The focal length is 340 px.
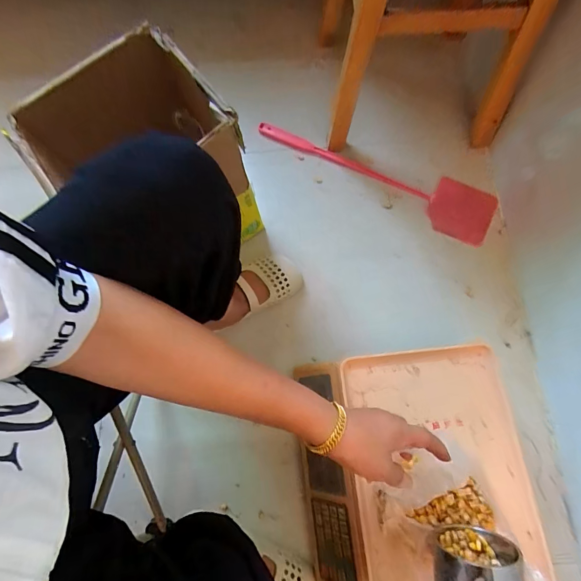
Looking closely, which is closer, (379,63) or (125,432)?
(125,432)

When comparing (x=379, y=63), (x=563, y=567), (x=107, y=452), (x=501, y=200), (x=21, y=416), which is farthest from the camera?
(x=379, y=63)

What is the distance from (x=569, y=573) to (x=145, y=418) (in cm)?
72.3

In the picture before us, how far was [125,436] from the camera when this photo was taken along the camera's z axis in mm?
492

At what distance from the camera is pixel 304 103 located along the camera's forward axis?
1.04m

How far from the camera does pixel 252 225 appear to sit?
66.6 cm

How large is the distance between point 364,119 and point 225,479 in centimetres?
74.2

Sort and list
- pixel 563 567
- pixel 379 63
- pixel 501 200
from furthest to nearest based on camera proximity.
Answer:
pixel 379 63 → pixel 501 200 → pixel 563 567

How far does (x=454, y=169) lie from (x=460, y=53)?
0.958ft

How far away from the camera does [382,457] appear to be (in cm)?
31.4

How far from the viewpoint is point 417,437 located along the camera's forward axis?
347mm

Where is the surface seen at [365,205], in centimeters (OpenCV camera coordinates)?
(15.8, -17.8, 72.1)

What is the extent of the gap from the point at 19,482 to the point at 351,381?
402 mm

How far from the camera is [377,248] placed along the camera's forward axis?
690mm

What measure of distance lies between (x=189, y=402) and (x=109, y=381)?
65 mm

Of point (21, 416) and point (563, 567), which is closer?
point (21, 416)

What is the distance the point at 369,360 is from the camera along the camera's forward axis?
52.0 cm

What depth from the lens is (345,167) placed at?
29.92 inches

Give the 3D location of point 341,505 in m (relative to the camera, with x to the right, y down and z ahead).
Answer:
(0.075, 0.320, 0.512)

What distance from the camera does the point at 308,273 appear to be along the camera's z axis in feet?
2.26

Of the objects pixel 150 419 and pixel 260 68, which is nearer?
pixel 150 419

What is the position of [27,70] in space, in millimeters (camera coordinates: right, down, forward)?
(-377, -315, 493)

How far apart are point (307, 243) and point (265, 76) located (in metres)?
0.57
